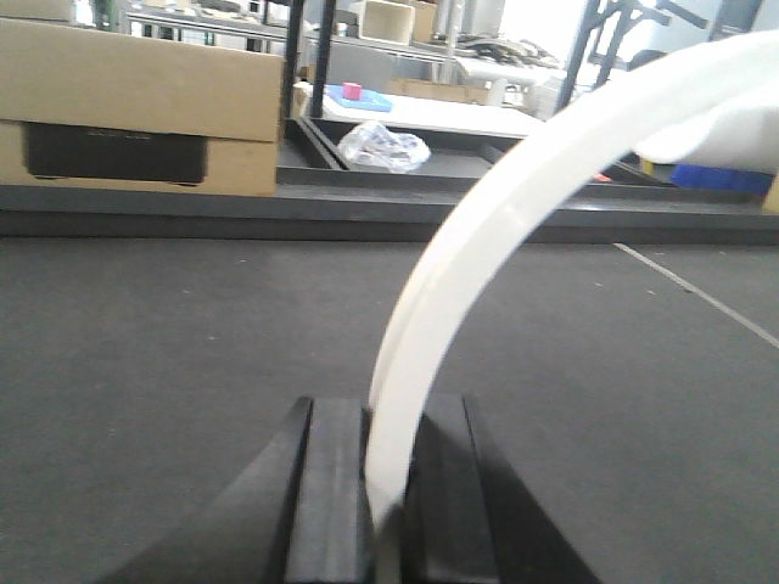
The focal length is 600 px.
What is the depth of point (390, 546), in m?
0.09
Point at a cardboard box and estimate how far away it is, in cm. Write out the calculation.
Position in the image: (106, 110)
Opposite edges: (133, 189), (141, 38)
Size in the image = √((141 − 133)² + (189 − 38)²) = 151 px
Physical size ≈ 21.3 cm
Depth = focal length × physical size ÷ size in the image = 600 × 21.3 ÷ 151 = 84.6 cm
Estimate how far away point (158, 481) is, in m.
0.52
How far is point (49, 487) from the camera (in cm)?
49.4
